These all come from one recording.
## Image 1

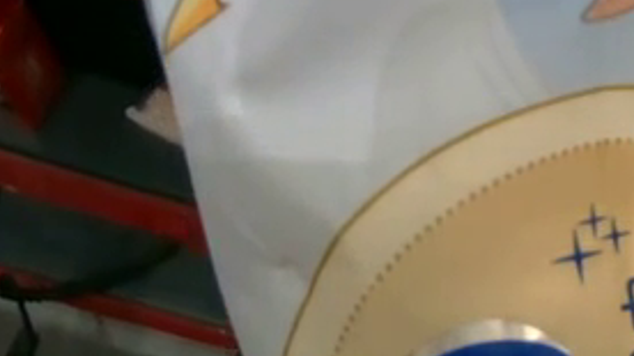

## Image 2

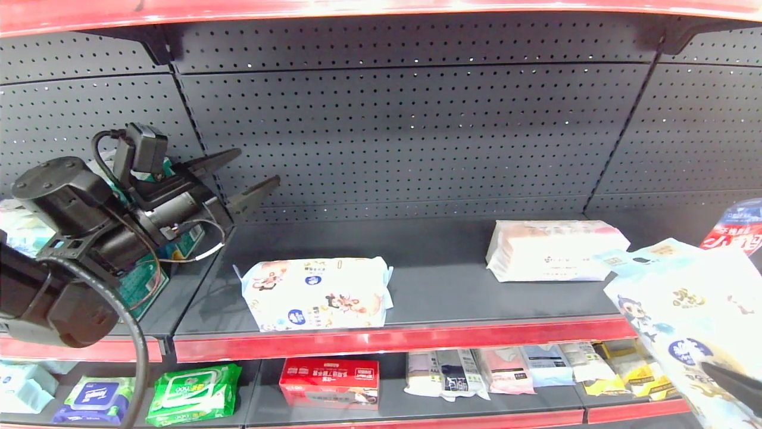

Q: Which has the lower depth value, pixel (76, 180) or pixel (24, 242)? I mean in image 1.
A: Pixel (76, 180).
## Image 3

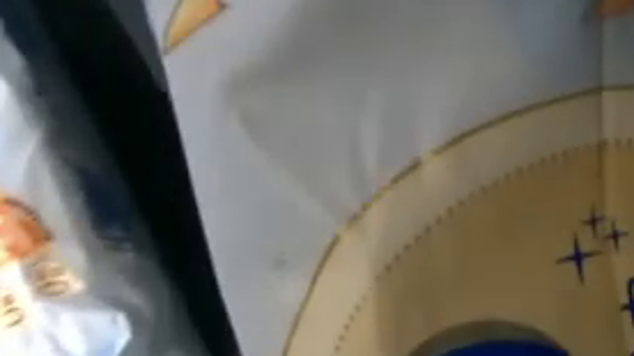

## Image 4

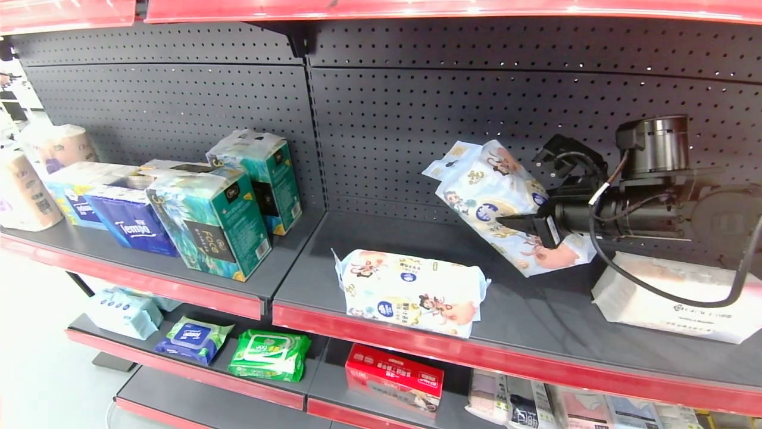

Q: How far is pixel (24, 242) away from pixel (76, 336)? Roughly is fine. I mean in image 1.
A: Approximately 0.15 metres.
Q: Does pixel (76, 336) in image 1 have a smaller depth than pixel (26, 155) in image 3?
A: No.
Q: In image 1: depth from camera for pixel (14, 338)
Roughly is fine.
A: Approximately 1.03 metres.
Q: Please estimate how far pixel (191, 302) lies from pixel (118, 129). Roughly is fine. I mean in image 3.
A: Approximately 0.07 metres.
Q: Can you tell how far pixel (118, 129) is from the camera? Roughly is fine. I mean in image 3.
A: Approximately 0.31 metres.
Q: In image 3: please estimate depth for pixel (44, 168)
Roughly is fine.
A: Approximately 0.24 metres.
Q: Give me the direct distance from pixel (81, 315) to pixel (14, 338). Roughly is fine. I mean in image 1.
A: Approximately 0.08 metres.
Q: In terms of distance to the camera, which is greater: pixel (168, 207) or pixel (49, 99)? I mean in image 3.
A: Pixel (168, 207).
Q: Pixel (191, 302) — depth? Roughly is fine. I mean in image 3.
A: Approximately 0.29 metres.
